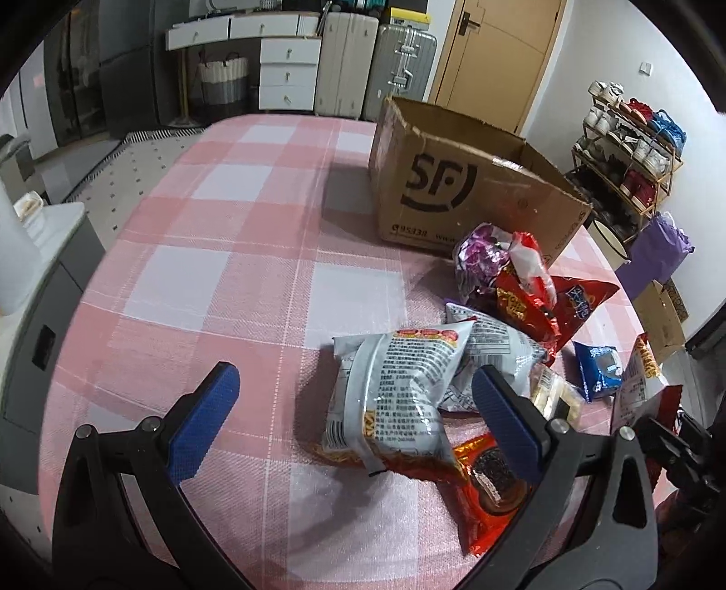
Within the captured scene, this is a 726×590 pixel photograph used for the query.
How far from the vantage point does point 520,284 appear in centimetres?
17.5

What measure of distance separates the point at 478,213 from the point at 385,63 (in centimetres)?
157.7

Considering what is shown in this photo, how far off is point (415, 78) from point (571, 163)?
4.339ft

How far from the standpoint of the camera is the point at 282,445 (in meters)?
0.136

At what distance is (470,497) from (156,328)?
0.230 m

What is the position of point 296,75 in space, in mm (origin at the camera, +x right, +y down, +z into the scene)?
(-340, -1222, 1261)

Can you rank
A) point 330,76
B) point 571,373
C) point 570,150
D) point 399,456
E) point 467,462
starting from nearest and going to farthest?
point 399,456, point 467,462, point 571,373, point 330,76, point 570,150

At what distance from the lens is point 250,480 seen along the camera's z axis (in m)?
0.119

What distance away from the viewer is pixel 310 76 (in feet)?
4.188

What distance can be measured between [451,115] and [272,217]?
0.783ft

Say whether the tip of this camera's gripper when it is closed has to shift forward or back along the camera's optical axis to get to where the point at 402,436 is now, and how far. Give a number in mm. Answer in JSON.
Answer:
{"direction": "back", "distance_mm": 31}

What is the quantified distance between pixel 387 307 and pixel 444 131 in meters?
0.236

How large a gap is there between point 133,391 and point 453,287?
10.28 inches

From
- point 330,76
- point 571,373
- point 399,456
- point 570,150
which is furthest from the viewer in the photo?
point 570,150

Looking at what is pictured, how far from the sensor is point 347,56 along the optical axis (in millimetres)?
1183

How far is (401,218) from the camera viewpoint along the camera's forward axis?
0.739 feet

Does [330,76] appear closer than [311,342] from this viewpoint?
No

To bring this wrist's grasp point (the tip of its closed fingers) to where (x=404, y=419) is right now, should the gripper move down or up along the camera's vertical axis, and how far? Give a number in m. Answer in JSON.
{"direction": "down", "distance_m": 0.018}

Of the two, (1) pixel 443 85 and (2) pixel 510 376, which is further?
(1) pixel 443 85

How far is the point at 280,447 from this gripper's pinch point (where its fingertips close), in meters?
0.070

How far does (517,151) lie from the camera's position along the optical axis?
29.5 cm

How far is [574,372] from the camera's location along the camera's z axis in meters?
0.195

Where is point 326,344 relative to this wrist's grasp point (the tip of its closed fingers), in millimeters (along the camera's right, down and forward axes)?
(-19, 4, 51)

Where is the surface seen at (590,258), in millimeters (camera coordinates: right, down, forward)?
(377, -44, 329)

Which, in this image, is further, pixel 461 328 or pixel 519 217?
pixel 519 217

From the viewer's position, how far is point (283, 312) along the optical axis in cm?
19.1

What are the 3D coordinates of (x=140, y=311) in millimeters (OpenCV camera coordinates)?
(-163, 19, 167)
